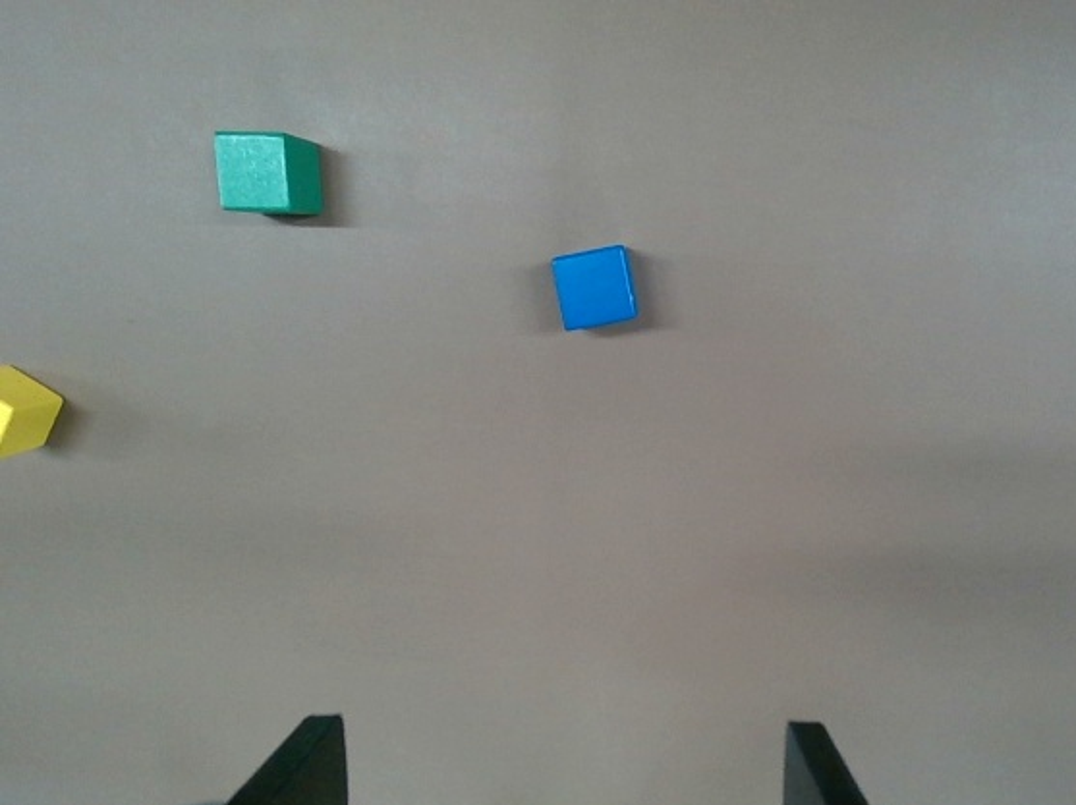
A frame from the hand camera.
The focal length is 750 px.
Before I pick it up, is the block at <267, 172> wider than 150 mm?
No.
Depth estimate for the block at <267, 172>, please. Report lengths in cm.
Approx. 49.1 cm.
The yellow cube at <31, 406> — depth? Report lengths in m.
Approx. 0.565 m.
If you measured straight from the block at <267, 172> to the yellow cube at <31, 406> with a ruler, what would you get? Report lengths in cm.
Approx. 27.3 cm.
